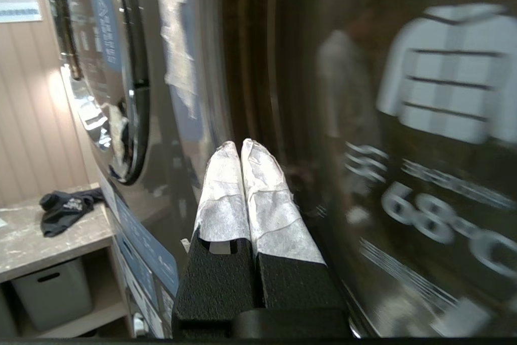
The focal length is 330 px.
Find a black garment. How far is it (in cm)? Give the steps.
Location: (66, 209)
Edges: (62, 191), (76, 222)
Apparent size = √((76 - 62)² + (222 - 191)²) = 34 px
Real size ≈ 13.0 cm
Depth = focal length · real size / apparent size = 330 · 13.0 / 34 = 126.2 cm
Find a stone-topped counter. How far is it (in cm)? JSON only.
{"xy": [20, 250], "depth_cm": 114.1}
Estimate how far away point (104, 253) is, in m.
1.389
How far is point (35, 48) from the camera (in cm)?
126.7
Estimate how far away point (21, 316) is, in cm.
126.6
